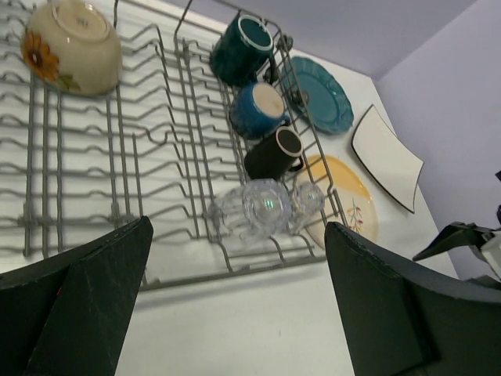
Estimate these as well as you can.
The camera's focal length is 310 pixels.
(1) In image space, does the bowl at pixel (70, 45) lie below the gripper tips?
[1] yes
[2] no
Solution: 2
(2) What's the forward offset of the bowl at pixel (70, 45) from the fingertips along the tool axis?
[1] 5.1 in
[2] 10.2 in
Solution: 2
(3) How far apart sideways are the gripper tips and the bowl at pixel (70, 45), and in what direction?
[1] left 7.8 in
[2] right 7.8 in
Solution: 1
